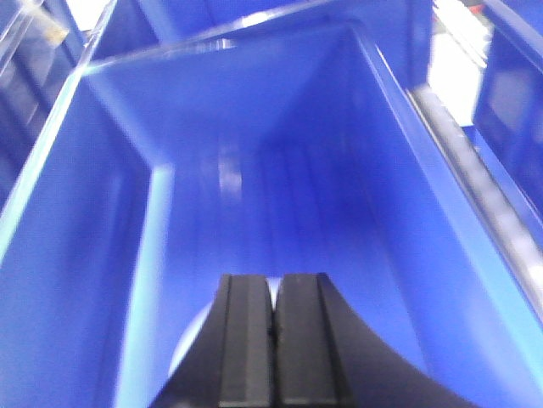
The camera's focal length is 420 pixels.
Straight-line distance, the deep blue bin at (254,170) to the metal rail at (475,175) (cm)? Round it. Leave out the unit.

27

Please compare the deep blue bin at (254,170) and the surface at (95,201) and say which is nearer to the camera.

surface at (95,201)

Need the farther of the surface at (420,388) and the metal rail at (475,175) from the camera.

metal rail at (475,175)

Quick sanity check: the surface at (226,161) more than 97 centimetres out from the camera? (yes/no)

no

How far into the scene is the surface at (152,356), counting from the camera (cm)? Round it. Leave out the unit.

40

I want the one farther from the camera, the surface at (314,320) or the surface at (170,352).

surface at (170,352)

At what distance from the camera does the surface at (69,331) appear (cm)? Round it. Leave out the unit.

37

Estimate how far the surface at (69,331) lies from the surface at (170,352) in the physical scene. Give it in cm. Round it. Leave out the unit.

9

